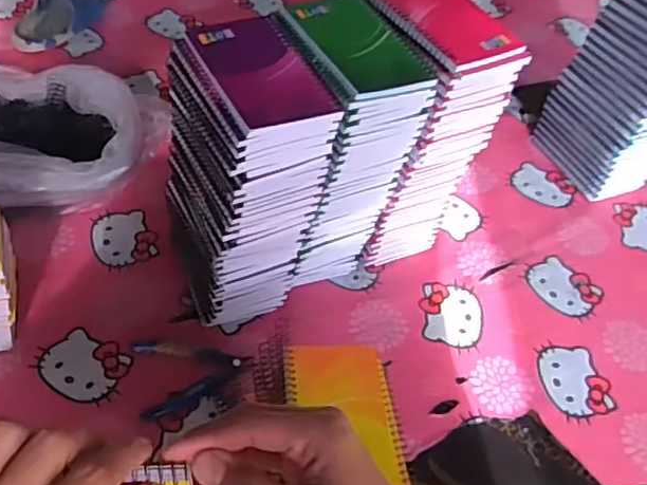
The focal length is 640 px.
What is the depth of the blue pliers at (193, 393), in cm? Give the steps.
Opposite edges: (141, 419), (246, 358)
Physical span across the line of sight ≈ 12.2 cm
Span in pixels = √((246 - 141)² + (419 - 358)²) = 121 px
Distance = focal length × physical span / span in pixels = 640 × 12.2 / 121 = 64.5 cm
